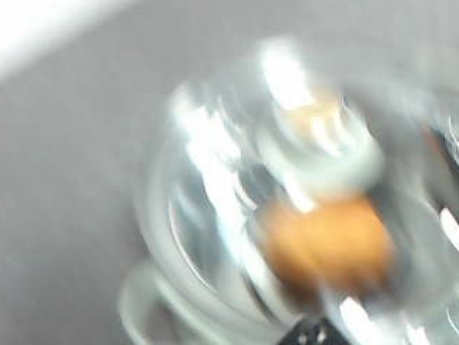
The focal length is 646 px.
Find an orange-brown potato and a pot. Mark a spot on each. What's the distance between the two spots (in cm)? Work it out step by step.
Orange-brown potato: at (324, 241), depth: about 44.2 cm
Pot: at (315, 208), depth: about 43.4 cm
Gap in the image plane: about 2.3 cm
Depth gap = 44.2 - 43.4 = 0.8 cm
Distance = sqrt(gap in the image plane^2 + depth gap^2) = sqrt(2.3^2 + 0.8^2) = 2.4 cm
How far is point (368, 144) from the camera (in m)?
0.395
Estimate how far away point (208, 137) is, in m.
0.446
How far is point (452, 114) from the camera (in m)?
0.460
